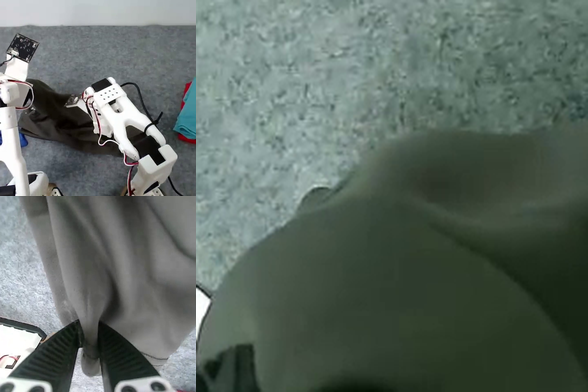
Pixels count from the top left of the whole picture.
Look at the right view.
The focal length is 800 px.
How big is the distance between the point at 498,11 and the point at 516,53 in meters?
0.017

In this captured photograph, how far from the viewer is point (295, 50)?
299mm

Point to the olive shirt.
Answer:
(509, 320)

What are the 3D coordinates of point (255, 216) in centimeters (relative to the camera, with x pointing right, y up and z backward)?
(-5.0, -0.7, -29.1)

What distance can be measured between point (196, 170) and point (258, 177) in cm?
2.5

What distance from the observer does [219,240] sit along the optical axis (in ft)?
0.953

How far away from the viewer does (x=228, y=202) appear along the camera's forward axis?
0.961 ft

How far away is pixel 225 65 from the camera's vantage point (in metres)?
0.303

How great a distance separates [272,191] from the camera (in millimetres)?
291

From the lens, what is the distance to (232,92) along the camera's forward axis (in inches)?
11.82

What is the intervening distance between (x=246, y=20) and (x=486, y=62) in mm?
93

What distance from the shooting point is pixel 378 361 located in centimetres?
12.6

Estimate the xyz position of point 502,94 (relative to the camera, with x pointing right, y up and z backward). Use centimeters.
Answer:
(3.8, 3.5, -28.2)

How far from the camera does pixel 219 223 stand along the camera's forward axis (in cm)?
29.2
